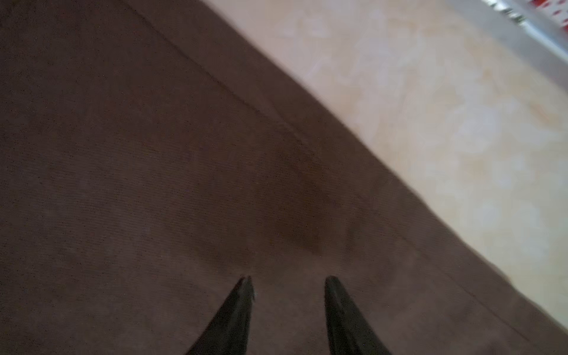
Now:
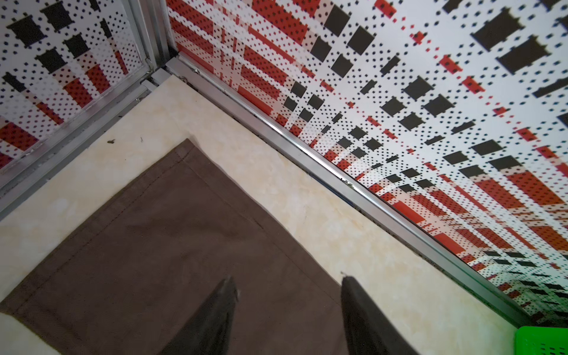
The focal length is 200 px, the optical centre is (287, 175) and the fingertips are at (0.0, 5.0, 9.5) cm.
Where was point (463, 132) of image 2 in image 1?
out of view
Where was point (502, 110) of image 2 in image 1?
out of view
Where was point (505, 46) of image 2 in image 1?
out of view
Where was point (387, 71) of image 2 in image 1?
out of view
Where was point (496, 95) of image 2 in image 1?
out of view
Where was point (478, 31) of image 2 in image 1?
out of view
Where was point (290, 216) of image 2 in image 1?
[364, 96]
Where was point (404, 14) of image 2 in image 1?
out of view
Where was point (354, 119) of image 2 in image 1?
out of view
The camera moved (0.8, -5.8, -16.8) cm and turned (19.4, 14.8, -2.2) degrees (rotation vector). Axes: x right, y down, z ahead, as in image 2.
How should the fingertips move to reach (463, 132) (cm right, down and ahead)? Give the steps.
In image 1: out of view, so can't triangulate
Depth ≈ 23.5 cm
Right of the camera ≈ 20.8 cm
Down from the camera ≈ -4.7 cm
From the fingertips = (right, down, depth) - fingertips = (20.8, -4.7, 23.5) - (0.0, 5.0, 9.5) = (20.8, -9.7, 14.0) cm
Would the fingertips close on that exact spot? no
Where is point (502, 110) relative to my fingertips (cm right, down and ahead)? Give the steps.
In image 1: out of view, so can't triangulate
Depth ≈ 19.8 cm
Right of the camera ≈ 21.4 cm
Down from the camera ≈ -6.0 cm
From the fingertips = (right, down, depth) - fingertips = (21.4, -6.0, 19.8) - (0.0, 5.0, 9.5) = (21.4, -11.0, 10.3) cm
Would the fingertips close on that exact spot? no
